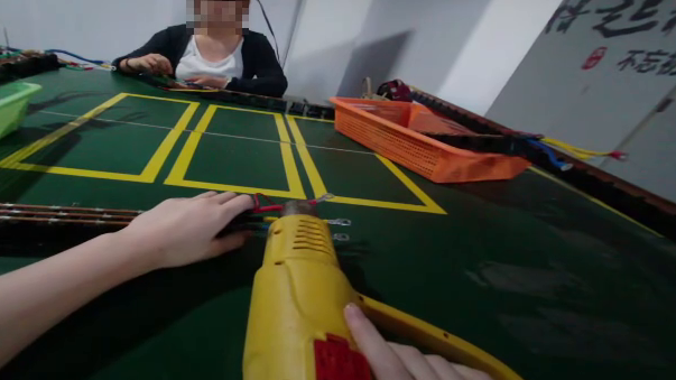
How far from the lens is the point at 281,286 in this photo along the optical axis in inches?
9.39

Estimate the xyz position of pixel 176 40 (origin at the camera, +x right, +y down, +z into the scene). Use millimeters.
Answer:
(-565, -702, 1136)

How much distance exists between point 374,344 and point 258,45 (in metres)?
1.292

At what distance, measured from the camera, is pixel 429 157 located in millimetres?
660

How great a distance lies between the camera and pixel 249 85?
109.2 cm

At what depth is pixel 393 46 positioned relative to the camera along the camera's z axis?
110.54 inches

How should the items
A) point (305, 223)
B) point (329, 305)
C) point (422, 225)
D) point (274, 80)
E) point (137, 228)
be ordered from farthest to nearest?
point (274, 80) → point (422, 225) → point (305, 223) → point (137, 228) → point (329, 305)

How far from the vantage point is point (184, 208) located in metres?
0.293

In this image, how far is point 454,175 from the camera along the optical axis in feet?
2.271

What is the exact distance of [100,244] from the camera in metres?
0.233

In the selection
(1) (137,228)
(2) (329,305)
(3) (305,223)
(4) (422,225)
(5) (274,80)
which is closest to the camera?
(2) (329,305)

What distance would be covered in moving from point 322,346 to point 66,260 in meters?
0.171

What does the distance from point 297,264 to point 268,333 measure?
2.29 inches

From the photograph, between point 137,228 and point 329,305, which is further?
point 137,228

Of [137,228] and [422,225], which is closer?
[137,228]

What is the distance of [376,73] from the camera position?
9.418 feet

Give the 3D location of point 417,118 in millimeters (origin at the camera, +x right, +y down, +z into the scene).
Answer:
(200, -251, 994)

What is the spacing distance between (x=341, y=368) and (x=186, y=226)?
0.168 metres

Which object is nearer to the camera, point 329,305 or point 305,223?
point 329,305

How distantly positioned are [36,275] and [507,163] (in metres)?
0.734

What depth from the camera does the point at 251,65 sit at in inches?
47.98

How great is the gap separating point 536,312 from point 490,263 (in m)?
0.076

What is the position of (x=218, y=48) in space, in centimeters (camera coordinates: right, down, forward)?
(-42.1, -67.1, 117.8)
